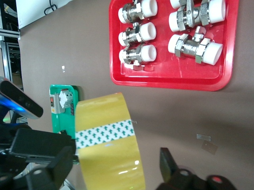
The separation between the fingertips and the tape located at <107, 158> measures 1.9 cm.
